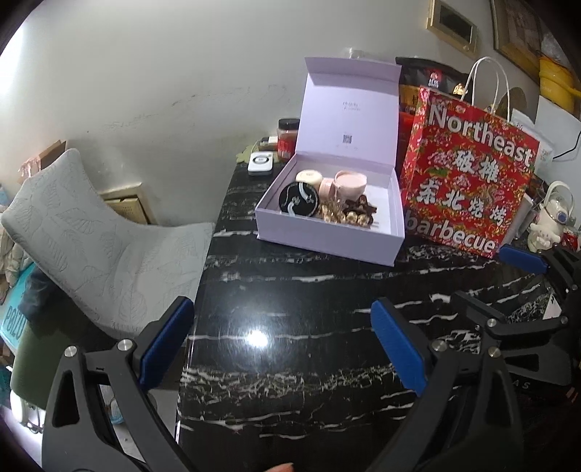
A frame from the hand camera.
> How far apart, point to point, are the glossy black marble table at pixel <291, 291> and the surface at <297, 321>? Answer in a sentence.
The estimated distance from the surface at <297, 321> to the glossy black marble table at pixel <291, 291> is 4.7 cm.
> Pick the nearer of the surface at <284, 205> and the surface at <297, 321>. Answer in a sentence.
Comparing how far the surface at <284, 205> and the surface at <297, 321> are from the camera, the nearer is the surface at <297, 321>.
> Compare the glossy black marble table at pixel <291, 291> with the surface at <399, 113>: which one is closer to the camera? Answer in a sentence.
For the glossy black marble table at pixel <291, 291> versus the surface at <399, 113>, closer to the camera is the glossy black marble table at pixel <291, 291>.
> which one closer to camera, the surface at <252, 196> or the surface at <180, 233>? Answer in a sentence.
For the surface at <252, 196> versus the surface at <180, 233>, closer to the camera is the surface at <252, 196>.
